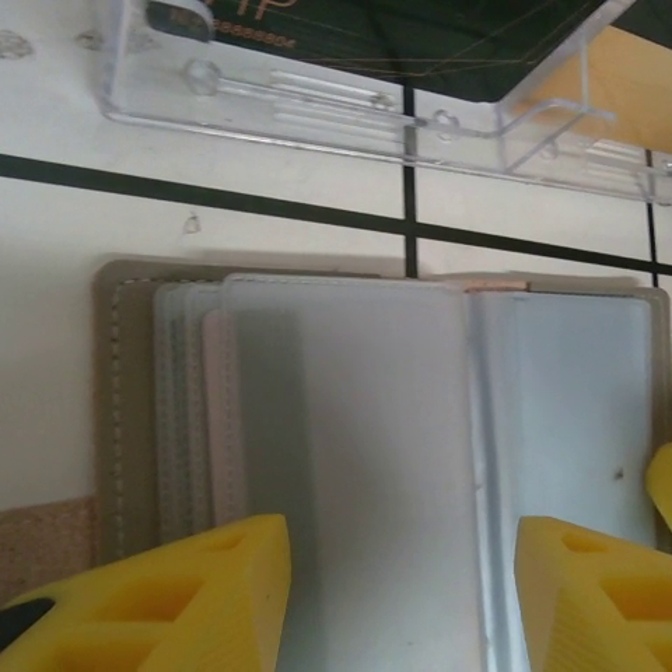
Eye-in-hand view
Query: Give the pixel coordinates of the flat bluish-grey folding card holder.
Result: <566, 406>
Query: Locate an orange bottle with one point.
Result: I don't see the orange bottle anywhere in the frame.
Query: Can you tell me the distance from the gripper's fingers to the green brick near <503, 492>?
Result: The camera can't see the green brick from here.
